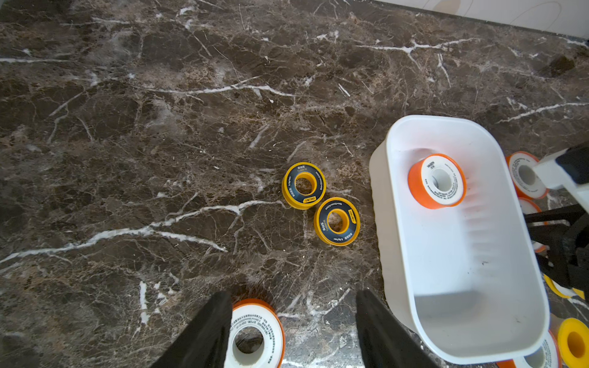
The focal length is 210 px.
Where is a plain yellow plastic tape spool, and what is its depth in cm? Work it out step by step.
Location: (303, 170)
Edges: (291, 166), (314, 204)
Size in the image = √((314 - 291)² + (204 - 166)²) = 44 px
True size ≈ 5.4 cm
Depth = focal length × true size / size in the image = 210 × 5.4 / 44 = 25.8 cm
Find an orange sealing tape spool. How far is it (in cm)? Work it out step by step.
Location: (436, 180)
Edges: (410, 191), (463, 173)
Size in the image = √((463 - 410)² + (191 - 173)²) = 56 px
True size ≈ 7.9 cm
Depth = focal length × true size / size in the image = 210 × 7.9 / 56 = 29.6 cm
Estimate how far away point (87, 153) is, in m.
0.24
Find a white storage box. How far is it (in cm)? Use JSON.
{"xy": [465, 293], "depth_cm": 26.8}
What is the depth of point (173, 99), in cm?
27.9
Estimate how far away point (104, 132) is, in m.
0.25
